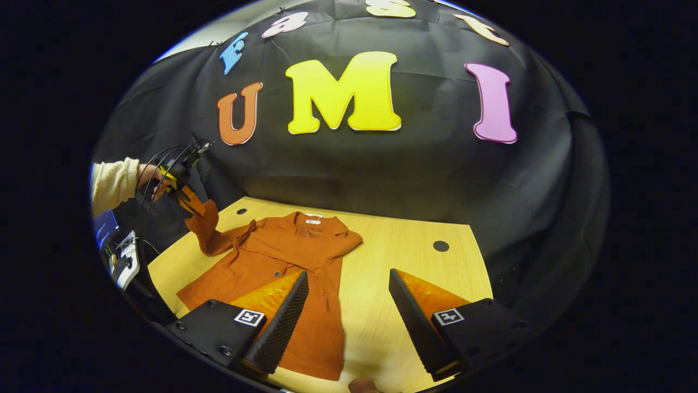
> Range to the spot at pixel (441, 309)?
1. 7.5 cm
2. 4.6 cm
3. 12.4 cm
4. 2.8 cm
1.
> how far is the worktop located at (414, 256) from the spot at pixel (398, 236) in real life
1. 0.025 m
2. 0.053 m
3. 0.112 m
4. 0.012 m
3.
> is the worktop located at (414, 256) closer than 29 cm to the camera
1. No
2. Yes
1.
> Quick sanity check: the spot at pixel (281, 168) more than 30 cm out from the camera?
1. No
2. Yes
2.
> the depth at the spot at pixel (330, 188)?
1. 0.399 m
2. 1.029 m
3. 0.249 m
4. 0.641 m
4.
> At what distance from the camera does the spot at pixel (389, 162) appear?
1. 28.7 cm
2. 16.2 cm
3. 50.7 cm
3.
